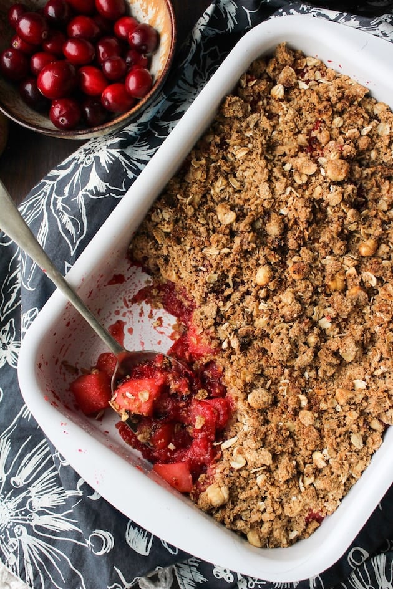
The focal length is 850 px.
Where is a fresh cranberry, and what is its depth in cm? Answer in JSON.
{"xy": [57, 79], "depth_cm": 41.0}
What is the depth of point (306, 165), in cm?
38.8
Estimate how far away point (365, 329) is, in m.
0.39
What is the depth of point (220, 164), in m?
0.39
